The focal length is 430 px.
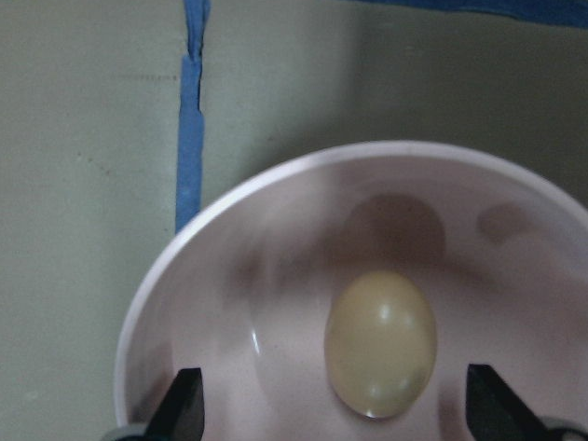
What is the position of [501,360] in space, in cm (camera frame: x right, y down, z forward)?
(7.9, 5.3, 16.4)

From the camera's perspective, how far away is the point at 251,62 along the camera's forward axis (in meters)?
0.163

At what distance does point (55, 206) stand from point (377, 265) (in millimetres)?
135

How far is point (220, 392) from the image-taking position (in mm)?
166

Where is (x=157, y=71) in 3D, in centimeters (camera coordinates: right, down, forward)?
(-5.2, -5.6, 16.4)

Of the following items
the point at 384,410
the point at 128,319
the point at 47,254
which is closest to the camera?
the point at 128,319

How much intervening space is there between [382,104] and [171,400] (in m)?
0.126

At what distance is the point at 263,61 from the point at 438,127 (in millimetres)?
72

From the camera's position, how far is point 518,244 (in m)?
0.136

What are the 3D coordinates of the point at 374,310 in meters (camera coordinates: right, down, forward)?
(0.029, 0.032, 0.156)

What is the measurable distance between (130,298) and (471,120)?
0.160 m

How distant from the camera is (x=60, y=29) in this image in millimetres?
160

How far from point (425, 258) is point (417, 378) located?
0.046 meters

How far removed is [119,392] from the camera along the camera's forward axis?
12.0 cm

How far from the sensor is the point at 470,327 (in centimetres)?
17.4

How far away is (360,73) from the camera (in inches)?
6.46

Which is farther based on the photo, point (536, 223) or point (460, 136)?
point (460, 136)

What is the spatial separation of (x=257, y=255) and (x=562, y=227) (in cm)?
10.1

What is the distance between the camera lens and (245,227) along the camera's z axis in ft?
0.473

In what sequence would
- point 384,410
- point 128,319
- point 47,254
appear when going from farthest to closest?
point 47,254 → point 384,410 → point 128,319

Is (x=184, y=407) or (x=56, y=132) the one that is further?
(x=56, y=132)

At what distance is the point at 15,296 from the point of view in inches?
7.47

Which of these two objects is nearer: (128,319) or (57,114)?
(128,319)
